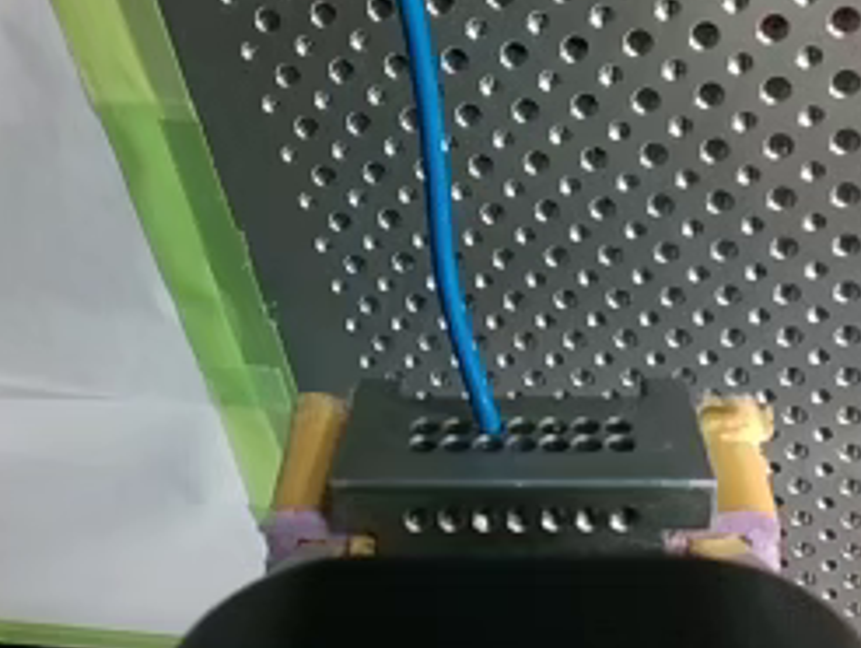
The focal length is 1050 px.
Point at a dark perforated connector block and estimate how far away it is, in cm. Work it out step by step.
Location: (519, 481)
Endpoints: (334, 465), (709, 469)
Size in the image = sqrt((709 - 334)**2 + (469 - 465)**2) = 375 px
True size ~ 3.9 cm
Depth = focal length * true size / size in the image = 1050 * 3.9 / 375 = 10.9 cm
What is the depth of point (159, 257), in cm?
42.6
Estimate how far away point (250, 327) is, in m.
0.440
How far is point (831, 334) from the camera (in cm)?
38.1
